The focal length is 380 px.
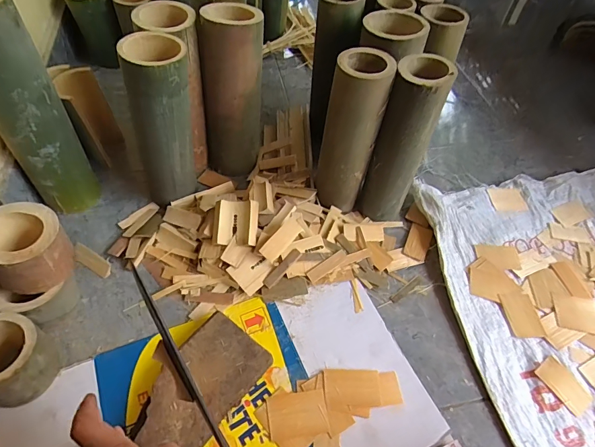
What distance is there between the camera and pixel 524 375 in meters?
0.545

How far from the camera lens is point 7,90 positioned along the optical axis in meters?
0.487

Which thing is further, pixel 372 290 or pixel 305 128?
pixel 305 128

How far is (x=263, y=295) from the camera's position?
58.5 centimetres

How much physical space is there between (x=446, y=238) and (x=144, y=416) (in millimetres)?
532

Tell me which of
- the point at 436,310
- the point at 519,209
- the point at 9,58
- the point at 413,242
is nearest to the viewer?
the point at 9,58

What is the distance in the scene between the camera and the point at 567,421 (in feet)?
1.680

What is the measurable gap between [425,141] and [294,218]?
0.770 ft

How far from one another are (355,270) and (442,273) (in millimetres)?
148

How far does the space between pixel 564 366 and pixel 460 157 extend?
434 mm

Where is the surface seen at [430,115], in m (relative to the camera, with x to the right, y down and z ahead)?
(0.187, -0.151, 0.535)

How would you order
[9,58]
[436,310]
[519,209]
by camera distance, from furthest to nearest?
[519,209] → [436,310] → [9,58]

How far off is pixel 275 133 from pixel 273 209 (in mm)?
250

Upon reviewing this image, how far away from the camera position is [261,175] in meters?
0.718

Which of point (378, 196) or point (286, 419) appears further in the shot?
point (378, 196)

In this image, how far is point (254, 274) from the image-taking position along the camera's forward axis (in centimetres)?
58.9

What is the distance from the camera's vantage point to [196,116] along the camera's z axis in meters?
0.651

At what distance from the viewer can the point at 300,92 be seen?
3.121 feet

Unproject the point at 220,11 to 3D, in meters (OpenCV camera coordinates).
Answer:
(-0.115, -0.317, 0.572)

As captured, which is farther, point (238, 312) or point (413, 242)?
point (413, 242)

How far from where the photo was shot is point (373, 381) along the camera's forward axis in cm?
51.5

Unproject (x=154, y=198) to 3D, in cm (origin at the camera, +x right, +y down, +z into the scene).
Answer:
(-25.0, -4.3, 66.5)

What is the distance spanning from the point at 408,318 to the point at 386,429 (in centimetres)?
16.7
